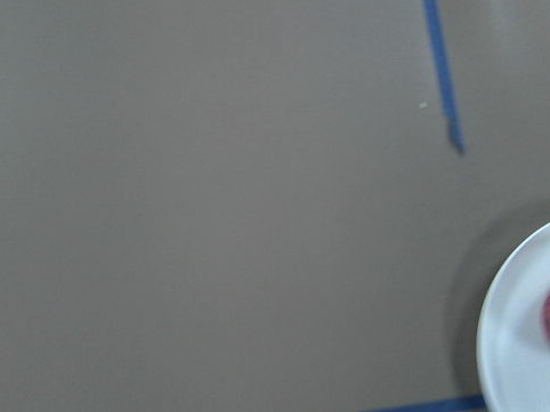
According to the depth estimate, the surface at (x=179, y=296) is 14.6in from the camera.
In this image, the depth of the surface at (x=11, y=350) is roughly 14.2in.
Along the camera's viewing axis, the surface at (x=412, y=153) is 15.4in out.
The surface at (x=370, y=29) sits 15.8in from the camera.
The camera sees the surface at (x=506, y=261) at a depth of 14.2in.
